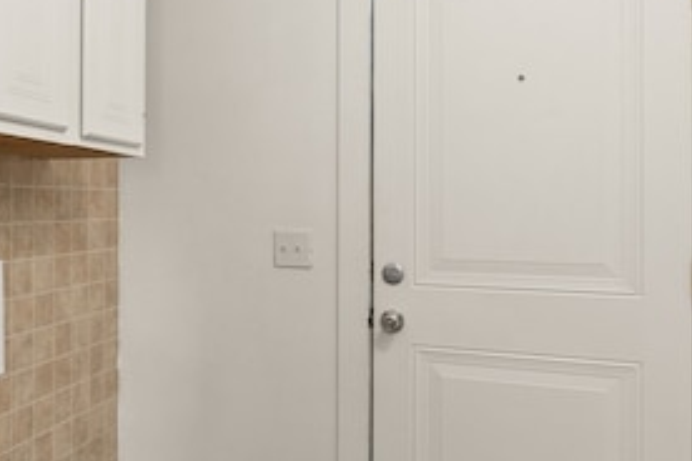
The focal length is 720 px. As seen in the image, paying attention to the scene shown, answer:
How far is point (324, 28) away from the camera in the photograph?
2.35 m

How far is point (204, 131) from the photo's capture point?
243 cm

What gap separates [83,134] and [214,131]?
80 cm

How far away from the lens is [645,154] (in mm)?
2206

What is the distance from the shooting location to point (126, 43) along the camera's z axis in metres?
1.86

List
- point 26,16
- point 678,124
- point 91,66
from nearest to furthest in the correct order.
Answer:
1. point 26,16
2. point 91,66
3. point 678,124

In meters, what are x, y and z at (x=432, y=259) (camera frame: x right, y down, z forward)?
(0.24, 0.09, 2.32)

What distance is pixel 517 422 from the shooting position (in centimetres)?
230

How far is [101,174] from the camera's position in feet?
7.78

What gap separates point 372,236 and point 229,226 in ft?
1.56

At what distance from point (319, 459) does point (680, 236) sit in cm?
121

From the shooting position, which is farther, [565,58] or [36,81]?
[565,58]

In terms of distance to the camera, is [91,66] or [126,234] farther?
[126,234]

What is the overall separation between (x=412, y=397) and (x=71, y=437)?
1.08 metres

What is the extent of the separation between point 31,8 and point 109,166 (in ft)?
3.44

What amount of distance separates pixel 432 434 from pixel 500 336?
36 centimetres

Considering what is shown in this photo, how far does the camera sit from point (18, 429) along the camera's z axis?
189 cm

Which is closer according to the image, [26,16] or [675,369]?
[26,16]

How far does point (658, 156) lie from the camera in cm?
220

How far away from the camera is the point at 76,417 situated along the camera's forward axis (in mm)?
2211

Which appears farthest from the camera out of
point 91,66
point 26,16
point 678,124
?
point 678,124

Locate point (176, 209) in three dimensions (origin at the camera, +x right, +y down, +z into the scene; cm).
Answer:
(-60, -8, 246)

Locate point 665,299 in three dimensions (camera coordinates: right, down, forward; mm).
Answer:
(822, 183, 2217)
